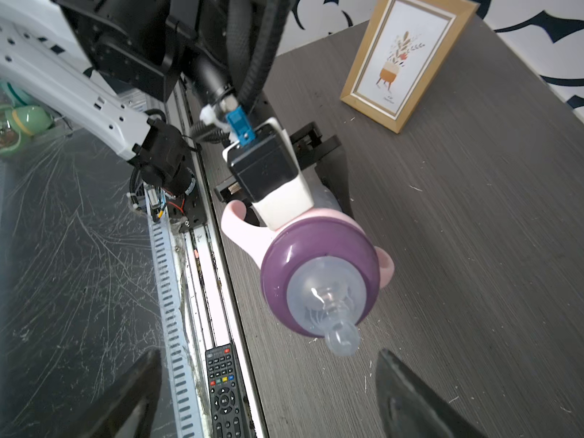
In this picture, how far from the camera is the point at (138, 216)?
Answer: Roughly 49.3 cm from the viewpoint.
Distance, the point at (339, 74) to the point at (275, 246)?
Answer: About 57.4 cm.
For this image, determine the depth of the point at (324, 167).
Answer: 20.6 cm.
How far does the camera sit from the point at (333, 163)?
Answer: It's roughly 20.4 cm from the lens.
The point at (333, 163) from the point at (324, 167), distance?
Answer: Just about 0.8 cm.
Report the depth value at the point at (372, 247).
Answer: It's 14.0 cm away.
I'd like the distance from the camera to the point at (339, 74).
Answer: It's roughly 58.9 cm from the lens.
From where the camera sits, does the point at (338, 45) lie nearer than the point at (275, 246)? Return a boolean.
Answer: False
